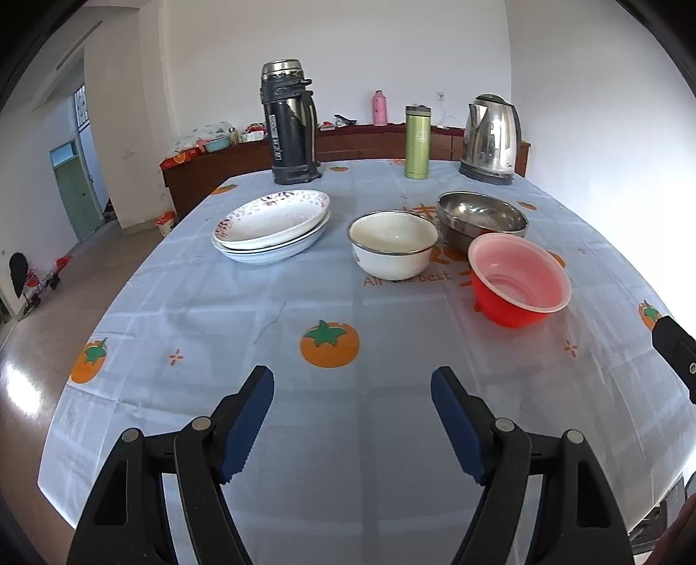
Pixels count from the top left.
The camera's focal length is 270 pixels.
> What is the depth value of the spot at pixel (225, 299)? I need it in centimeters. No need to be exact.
30 centimetres
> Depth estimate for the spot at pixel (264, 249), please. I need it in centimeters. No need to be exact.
30 centimetres
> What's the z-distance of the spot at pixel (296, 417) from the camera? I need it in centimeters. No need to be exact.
19 centimetres
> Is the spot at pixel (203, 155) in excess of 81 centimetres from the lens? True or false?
True
